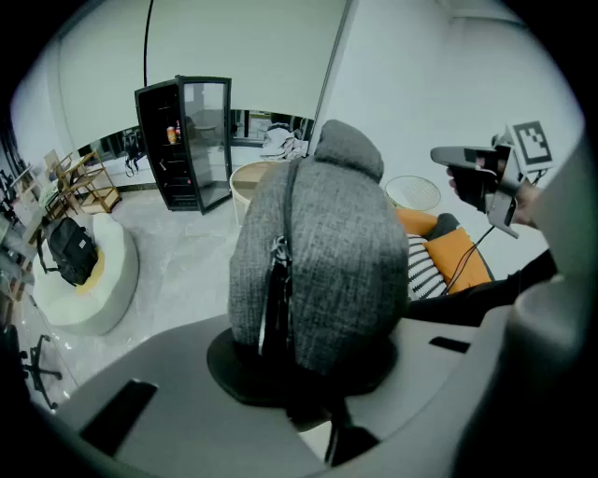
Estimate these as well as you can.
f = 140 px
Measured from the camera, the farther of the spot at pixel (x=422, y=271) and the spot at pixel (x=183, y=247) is the spot at pixel (x=183, y=247).
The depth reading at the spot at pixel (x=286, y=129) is 1.429 meters.
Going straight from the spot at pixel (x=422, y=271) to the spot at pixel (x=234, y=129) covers 2.158 meters.
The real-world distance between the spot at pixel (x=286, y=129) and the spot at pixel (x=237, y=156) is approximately 0.729 meters.
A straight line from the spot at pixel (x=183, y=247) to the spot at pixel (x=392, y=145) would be 2.027 meters long.
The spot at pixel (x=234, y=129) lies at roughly 1.282 meters from the camera.
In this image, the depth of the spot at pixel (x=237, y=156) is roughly 1.154 meters.
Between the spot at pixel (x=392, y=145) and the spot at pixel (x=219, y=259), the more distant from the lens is the spot at pixel (x=392, y=145).
